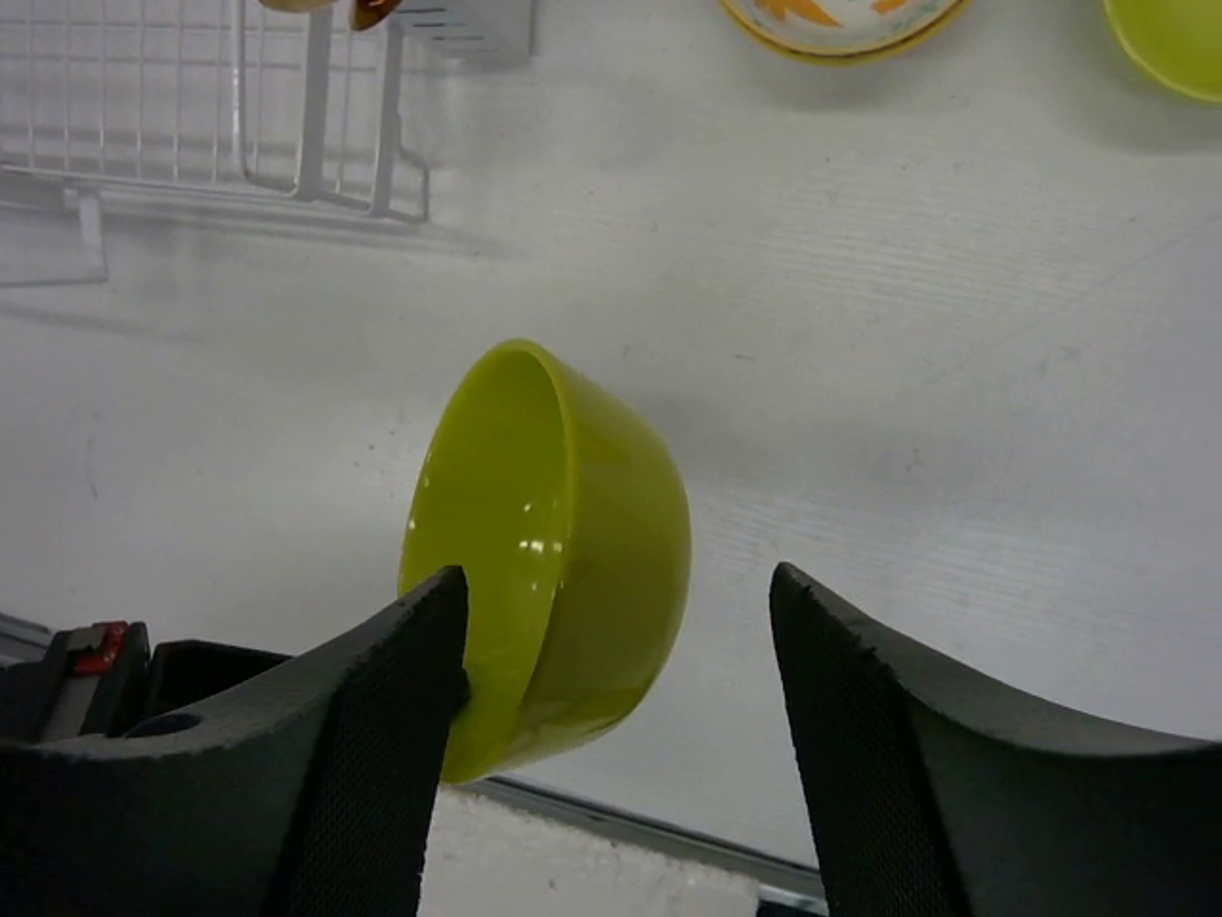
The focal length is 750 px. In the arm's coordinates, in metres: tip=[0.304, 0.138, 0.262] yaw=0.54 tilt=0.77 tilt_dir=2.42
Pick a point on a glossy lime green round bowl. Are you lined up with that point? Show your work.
Glossy lime green round bowl: at (548, 491)
Where the gripper would land, going straight down: (660, 525)
Offset right in the image ≈ -0.051 m
Offset up in the image ≈ -0.003 m
Image right, in the arm's axes = (cos(yaw), sin(yaw)) = (cos(0.54), sin(0.54)) = (0.858, 0.514)
Image up, in the arm's axes = (-sin(yaw), cos(yaw)) = (-0.514, 0.858)
Move = offset right × image right + offset up × image up = -0.051 × (0.858, 0.514) + (-0.003) × (-0.514, 0.858) = (-0.042, -0.029) m
New position = tip + move = (0.304, 0.138) + (-0.042, -0.029) = (0.262, 0.109) m
Length of the move = √((-0.042)² + (-0.029)²) = 0.051 m
Lined up (within 0.02 m)? 0.051 ≥ 0.02, so no
